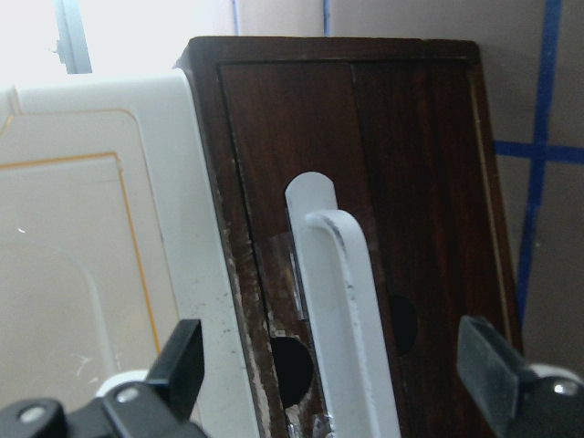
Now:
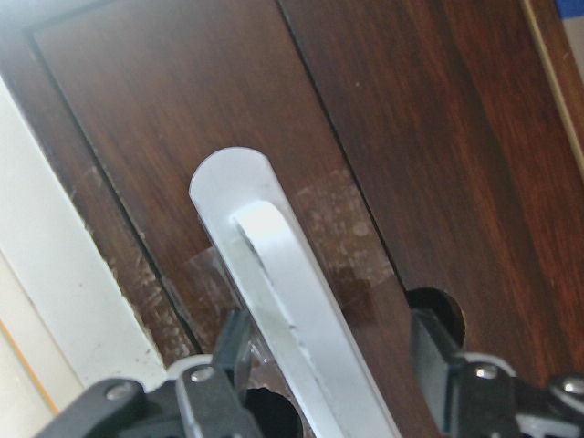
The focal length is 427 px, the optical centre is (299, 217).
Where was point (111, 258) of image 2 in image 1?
[229, 221]
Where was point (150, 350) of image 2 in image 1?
[227, 294]
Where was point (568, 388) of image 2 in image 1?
on the gripper
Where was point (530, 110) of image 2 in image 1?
[472, 201]
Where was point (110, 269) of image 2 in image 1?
[225, 229]
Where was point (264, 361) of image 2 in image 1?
[301, 318]
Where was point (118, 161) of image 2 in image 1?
[248, 160]
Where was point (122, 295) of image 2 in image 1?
[223, 248]
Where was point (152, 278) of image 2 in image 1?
[249, 242]
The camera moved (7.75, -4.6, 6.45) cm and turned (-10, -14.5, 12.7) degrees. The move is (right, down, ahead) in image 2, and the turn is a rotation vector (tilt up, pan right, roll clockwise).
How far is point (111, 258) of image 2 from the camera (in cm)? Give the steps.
In image 1: (229, 221)
Lens distortion: small
Corrected for the turn = (229, 221) rotated by (10, 14.5, -12.7) degrees = (331, 150)
Disparity in x = 331 − 111 = 220 px
Pixels from centre = 331 − 299 = 32 px
Depth = (focal length × move right − pixels from centre × move ahead) / disparity = (427 × 7.75 − 32 × 6.45) / 220 = (3309.25 − 206.4) / 220 = 3102.85 / 220 = 14.1 cm
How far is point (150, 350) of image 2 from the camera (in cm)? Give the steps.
In image 1: (227, 294)
Lens distortion: small
Corrected for the turn = (227, 294) rotated by (10, 14.5, -12.7) degrees = (346, 220)
Disparity in x = 346 − 150 = 196 px
Pixels from centre = 346 − 299 = 47 px
Depth = (focal length × move right − pixels from centre × move ahead) / disparity = (427 × 7.75 − 47 × 6.45) / 196 = (3309.25 − 303.15) / 196 = 3006.1 / 196 = 15.3 cm
